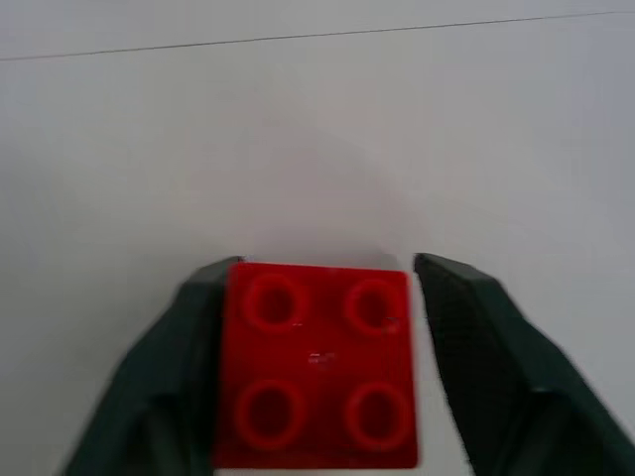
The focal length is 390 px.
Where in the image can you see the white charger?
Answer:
I don't see any white charger in this image.
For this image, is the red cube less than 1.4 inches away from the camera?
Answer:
no
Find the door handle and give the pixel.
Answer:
I don't see any door handle in this image.
